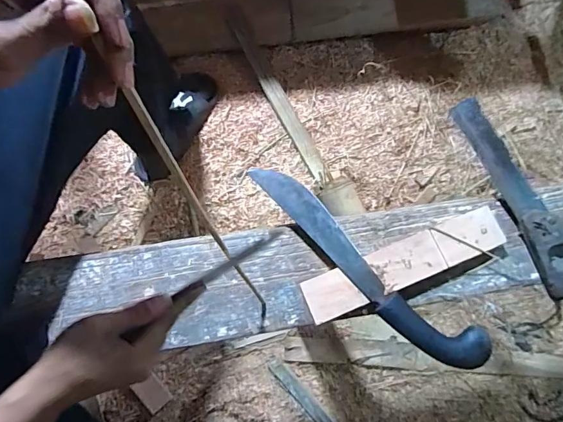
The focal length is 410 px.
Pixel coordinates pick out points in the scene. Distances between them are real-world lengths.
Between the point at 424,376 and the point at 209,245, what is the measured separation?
0.74 meters

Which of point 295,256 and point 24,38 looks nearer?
point 24,38

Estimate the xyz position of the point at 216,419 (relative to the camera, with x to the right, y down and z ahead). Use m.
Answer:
(-0.153, 0.496, 0.979)

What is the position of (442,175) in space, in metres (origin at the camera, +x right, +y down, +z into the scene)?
(0.401, -0.088, 0.994)

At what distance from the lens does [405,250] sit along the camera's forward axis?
0.52m

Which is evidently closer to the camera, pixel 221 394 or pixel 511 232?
pixel 511 232

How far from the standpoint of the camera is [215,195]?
945mm

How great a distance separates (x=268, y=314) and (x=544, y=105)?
1037 millimetres

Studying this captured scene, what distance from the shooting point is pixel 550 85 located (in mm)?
1131

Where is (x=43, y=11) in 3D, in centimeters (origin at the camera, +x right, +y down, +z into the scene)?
(-12.1, -10.1, 20.9)

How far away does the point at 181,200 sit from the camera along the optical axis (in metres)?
0.96

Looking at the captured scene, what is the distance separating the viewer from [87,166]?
92.4 cm

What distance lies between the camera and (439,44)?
1120 mm

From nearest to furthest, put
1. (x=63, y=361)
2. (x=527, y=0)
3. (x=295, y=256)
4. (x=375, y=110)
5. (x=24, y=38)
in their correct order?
(x=24, y=38), (x=63, y=361), (x=295, y=256), (x=375, y=110), (x=527, y=0)

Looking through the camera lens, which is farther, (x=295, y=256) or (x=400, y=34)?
(x=400, y=34)

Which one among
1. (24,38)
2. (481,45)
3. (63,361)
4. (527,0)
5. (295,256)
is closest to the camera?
(24,38)

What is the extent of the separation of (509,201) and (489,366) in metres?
0.64

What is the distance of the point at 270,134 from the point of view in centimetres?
94.5

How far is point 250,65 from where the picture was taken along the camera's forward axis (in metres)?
0.96

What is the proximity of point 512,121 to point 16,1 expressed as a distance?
112.9 centimetres

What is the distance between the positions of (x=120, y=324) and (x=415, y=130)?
2.745 ft

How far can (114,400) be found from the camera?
97.9 centimetres

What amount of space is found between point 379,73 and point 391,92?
0.06m
